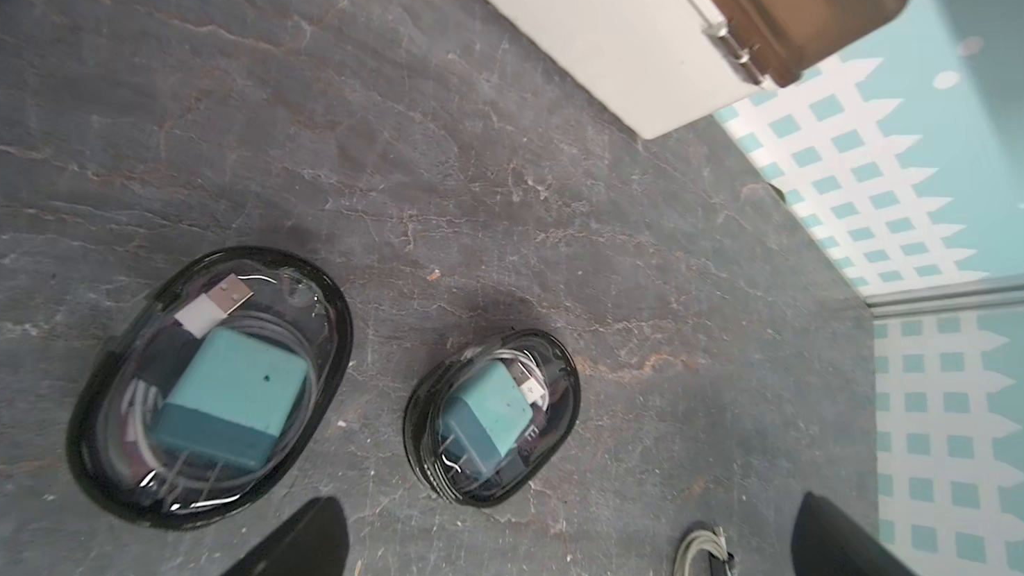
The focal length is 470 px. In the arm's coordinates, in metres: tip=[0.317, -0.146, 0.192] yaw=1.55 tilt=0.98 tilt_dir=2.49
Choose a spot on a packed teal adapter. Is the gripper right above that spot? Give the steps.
Packed teal adapter: at (220, 419)
Where the gripper would land: (313, 451)
Offset right in the picture ≈ -0.043 m
Offset up in the picture ≈ 0.016 m
Picture right, in the arm's axes = (cos(yaw), sin(yaw)) = (cos(1.55), sin(1.55)) = (0.021, 1.000)
Picture up, in the arm's axes = (-sin(yaw), cos(yaw)) = (-1.000, 0.021)
Move = offset right × picture right + offset up × picture up = -0.043 × (0.021, 1.000) + 0.016 × (-1.000, 0.021) = (-0.017, -0.043) m
Goal = tip + move = (0.317, -0.146) + (-0.017, -0.043) = (0.300, -0.189) m
Length of the move = √((-0.017)² + (-0.043)²) = 0.046 m
Lined up (within 0.02 m)? 0.046 ≥ 0.02, so no
